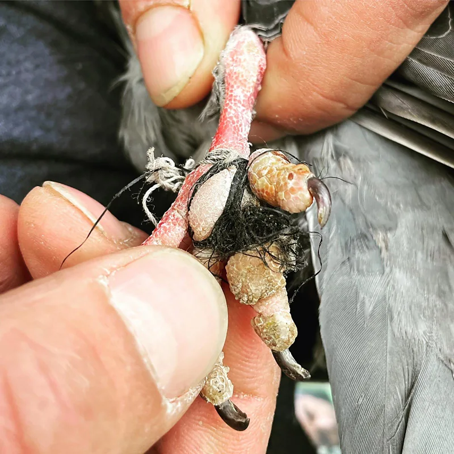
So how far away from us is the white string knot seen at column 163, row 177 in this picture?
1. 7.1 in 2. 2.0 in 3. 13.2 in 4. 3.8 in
4.
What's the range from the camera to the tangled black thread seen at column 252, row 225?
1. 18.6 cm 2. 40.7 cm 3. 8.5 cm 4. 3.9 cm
3.
